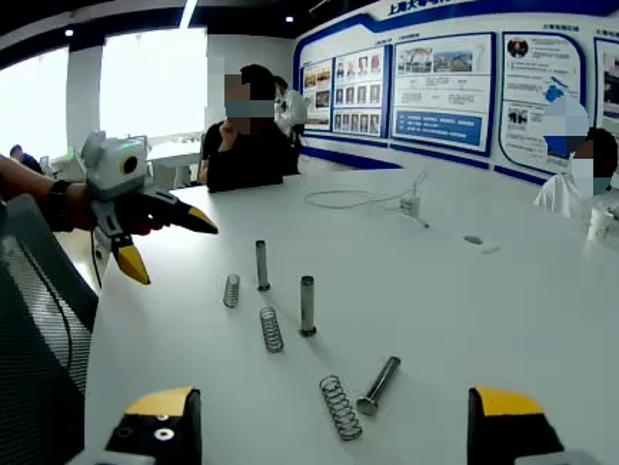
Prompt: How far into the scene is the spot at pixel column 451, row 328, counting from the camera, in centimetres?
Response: That's 26.8 centimetres.

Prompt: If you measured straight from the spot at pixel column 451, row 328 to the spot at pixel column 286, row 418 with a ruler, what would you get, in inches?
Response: About 7.3 inches.

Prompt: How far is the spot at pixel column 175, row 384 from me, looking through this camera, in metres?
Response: Estimated at 0.204 metres.

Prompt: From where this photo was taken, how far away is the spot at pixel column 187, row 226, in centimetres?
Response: It's about 35.1 centimetres away.

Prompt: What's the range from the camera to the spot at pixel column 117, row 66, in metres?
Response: Somewhere near 3.357 metres.

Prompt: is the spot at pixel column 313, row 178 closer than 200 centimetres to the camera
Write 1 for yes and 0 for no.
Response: 1

